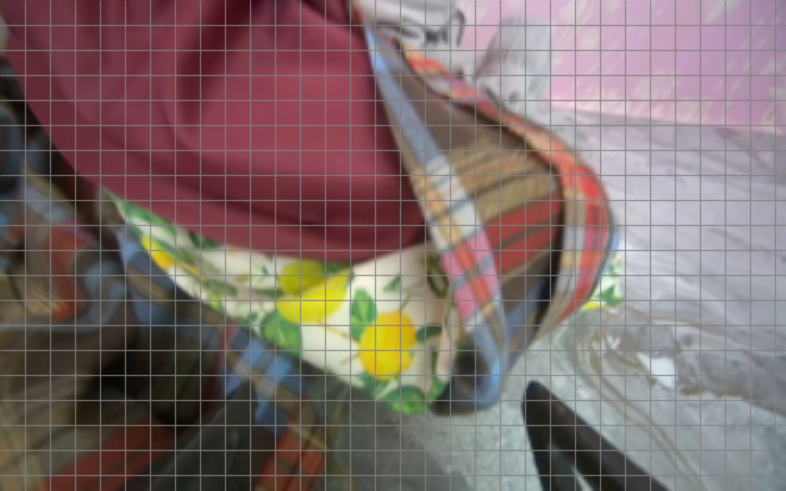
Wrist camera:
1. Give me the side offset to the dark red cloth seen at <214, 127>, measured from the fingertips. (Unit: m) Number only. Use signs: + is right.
-0.063
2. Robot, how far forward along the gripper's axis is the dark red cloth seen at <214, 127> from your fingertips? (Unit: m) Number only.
0.047
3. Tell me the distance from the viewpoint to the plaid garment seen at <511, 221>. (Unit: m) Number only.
0.085
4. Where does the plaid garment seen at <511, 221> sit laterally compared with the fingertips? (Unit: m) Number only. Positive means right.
0.038
